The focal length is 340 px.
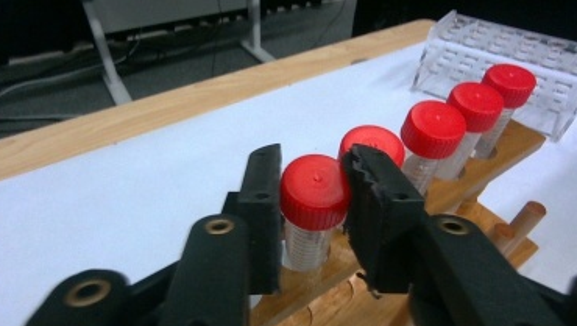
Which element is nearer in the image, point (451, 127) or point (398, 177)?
point (398, 177)

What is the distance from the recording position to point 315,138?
326mm

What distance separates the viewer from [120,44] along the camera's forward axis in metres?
1.841

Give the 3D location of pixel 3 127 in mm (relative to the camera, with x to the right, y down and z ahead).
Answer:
(-1122, -142, 1310)

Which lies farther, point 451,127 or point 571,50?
point 571,50

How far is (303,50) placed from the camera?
6.271 ft

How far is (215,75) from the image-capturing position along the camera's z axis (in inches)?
65.83

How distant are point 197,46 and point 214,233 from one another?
2039mm

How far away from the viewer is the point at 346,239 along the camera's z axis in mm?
133

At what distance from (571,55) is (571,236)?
0.602ft

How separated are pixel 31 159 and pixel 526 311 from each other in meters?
0.387

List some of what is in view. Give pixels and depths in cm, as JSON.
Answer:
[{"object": "end tube", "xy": [312, 192], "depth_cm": 8.4}, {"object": "rack", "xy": [515, 142], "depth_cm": 19.2}]

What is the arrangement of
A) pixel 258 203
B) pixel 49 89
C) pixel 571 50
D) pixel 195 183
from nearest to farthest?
pixel 258 203 → pixel 195 183 → pixel 571 50 → pixel 49 89

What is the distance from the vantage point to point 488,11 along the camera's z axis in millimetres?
1102

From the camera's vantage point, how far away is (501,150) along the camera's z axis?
186mm

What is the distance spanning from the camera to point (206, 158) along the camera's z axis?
0.979ft

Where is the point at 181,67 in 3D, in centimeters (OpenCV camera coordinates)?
(-54.7, -48.8, 172.6)

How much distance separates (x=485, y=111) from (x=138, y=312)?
0.133m
